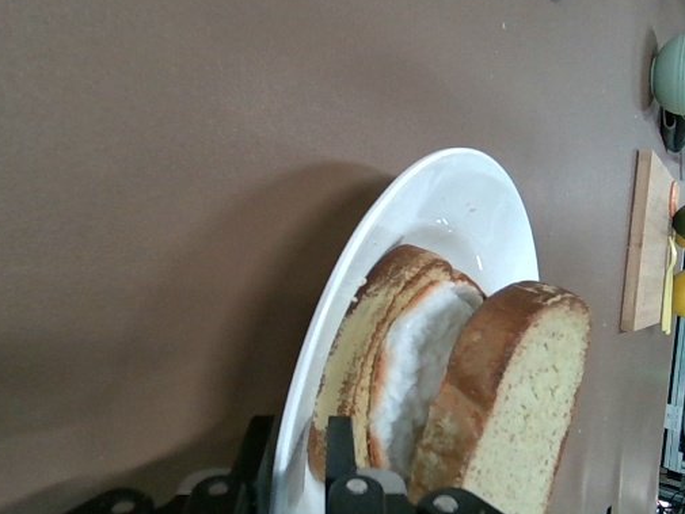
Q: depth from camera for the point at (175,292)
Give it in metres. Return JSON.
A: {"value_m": 0.146}
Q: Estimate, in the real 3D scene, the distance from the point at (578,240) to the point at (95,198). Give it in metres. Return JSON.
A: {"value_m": 0.446}
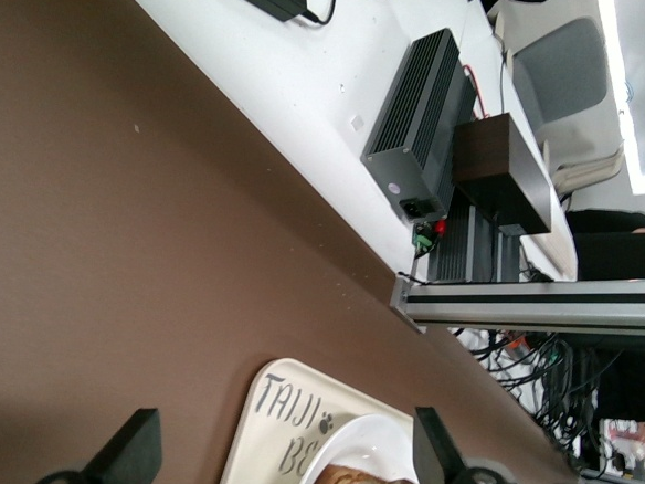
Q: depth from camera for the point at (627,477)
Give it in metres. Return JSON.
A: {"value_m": 1.215}
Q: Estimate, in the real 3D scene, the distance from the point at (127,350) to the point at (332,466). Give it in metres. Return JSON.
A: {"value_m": 0.213}
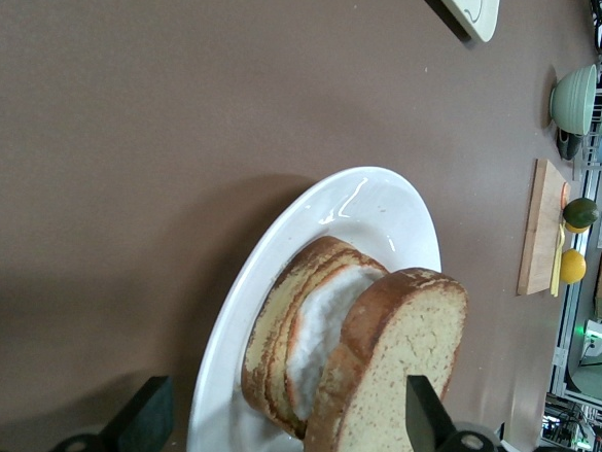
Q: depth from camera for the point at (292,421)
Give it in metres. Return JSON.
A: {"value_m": 0.192}
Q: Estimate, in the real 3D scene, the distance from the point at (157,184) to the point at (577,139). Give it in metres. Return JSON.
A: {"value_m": 0.897}
